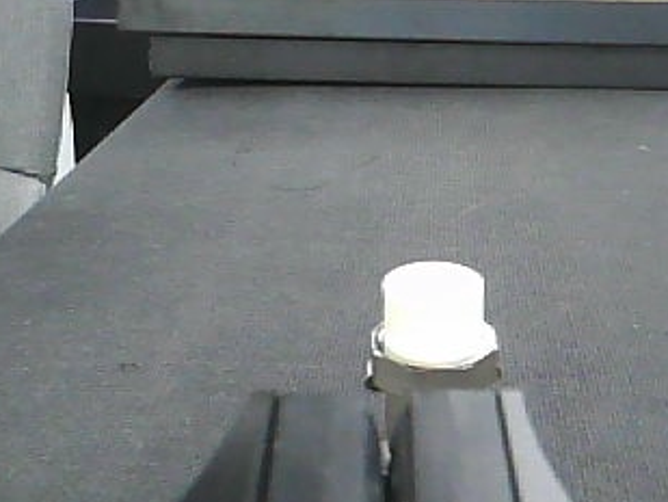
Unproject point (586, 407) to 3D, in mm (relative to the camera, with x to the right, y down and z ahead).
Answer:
(107, 66, 457)

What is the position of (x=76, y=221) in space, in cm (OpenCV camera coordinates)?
(-15.6, -1.8, 65.3)

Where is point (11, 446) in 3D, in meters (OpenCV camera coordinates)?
(-0.125, 0.075, 0.430)

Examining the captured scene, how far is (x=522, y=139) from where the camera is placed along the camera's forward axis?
78.2cm

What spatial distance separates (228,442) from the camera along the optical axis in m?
0.10

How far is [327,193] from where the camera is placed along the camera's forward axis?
0.70 metres

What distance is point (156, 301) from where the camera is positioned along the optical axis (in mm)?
548

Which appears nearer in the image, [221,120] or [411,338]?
[411,338]

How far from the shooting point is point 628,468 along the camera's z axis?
0.41 metres

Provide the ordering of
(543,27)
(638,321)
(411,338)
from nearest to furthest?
(411,338) < (638,321) < (543,27)

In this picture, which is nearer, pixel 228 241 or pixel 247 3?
pixel 228 241

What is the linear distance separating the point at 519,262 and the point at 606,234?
7.1cm

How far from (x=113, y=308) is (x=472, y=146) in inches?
13.02

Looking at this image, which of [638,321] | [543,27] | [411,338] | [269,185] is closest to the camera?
[411,338]

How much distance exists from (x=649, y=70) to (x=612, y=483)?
572 millimetres

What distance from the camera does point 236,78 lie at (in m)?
0.94

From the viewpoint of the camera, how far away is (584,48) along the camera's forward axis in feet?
2.92

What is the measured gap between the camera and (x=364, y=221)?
65.3 cm

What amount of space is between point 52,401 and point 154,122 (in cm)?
42.1

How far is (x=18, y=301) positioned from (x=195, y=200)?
0.523 feet

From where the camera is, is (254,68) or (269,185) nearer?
(269,185)

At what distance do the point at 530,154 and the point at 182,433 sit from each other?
1.302 feet

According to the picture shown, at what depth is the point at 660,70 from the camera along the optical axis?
89.6cm
